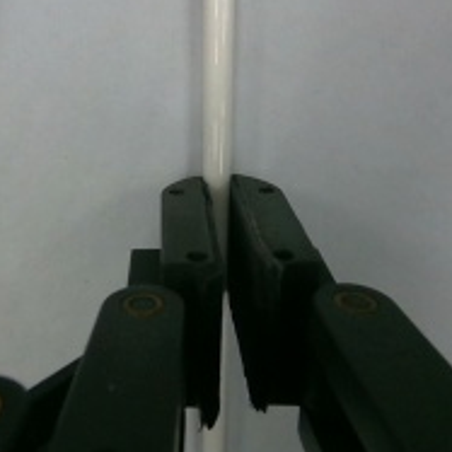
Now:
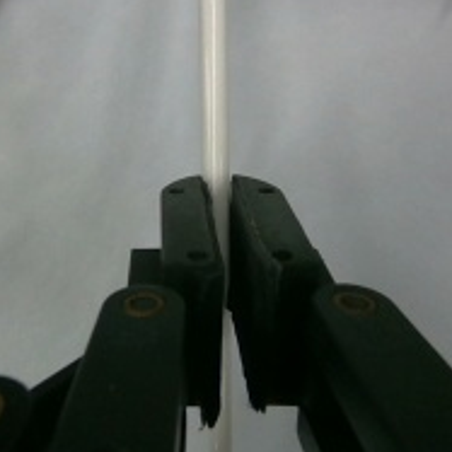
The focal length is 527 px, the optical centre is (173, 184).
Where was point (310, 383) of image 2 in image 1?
on the gripper
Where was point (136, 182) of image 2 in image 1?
out of view
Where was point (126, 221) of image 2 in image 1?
out of view
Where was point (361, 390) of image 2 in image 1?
on the gripper
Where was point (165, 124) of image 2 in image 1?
[18, 109]
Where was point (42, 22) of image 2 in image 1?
out of view
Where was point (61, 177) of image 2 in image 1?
out of view
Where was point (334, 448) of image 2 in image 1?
on the gripper
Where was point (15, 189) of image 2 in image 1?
out of view
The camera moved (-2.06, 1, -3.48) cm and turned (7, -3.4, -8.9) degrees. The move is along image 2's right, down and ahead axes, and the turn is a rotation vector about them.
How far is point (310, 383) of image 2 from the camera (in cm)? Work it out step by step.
Match in image 1: it moves with the camera, so can't triangulate
Estimated depth ≈ 7.1 cm
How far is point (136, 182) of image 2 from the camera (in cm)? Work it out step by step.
Match in image 1: out of view, so can't triangulate
Estimated depth ≈ 14.2 cm
